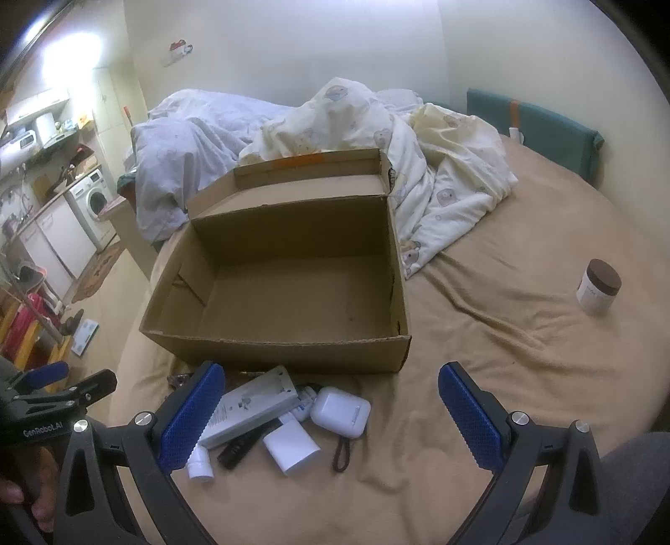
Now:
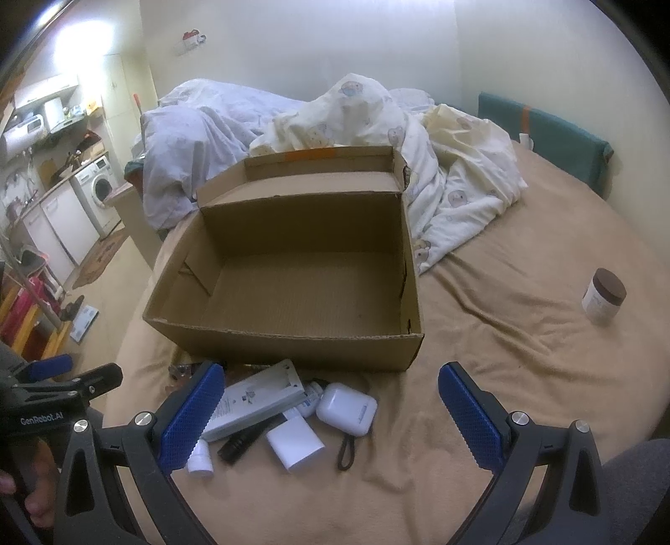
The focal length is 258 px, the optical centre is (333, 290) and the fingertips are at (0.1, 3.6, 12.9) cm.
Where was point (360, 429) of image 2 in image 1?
[354, 432]
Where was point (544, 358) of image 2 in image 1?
[538, 353]
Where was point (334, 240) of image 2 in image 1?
[324, 246]
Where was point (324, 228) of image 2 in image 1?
[313, 234]
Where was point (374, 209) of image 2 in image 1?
[362, 213]
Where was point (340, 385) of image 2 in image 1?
[333, 389]
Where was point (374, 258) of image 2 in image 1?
[365, 261]
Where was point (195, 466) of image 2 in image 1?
[195, 472]
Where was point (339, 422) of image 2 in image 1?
[333, 425]
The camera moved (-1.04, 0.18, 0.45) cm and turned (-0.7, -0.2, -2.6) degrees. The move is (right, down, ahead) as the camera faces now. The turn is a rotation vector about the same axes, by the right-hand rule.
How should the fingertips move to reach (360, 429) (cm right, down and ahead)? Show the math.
Match in image 1: (354, 432)
Lens distortion: too large to triangulate
Depth by eye ≈ 21.2 cm
Right of the camera ≈ 2.5 cm
Down from the camera ≈ 12.8 cm
From the fingertips = (right, down, depth) - fingertips = (2.5, 12.8, 21.2) - (0.1, 3.6, 12.9) = (2.4, 9.2, 8.3) cm
Would closing now pinch that exact spot? no
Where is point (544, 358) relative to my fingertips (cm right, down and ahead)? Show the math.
Match in image 1: (538, 353)
Lens distortion: too large to triangulate
Depth by eye ≈ 22.0 cm
Right of the camera ≈ 24.7 cm
Down from the camera ≈ 8.0 cm
From the fingertips = (right, down, depth) - fingertips = (24.7, 8.0, 22.0) - (0.1, 3.6, 12.9) = (24.6, 4.4, 9.1) cm
Would closing now pinch that exact spot? no
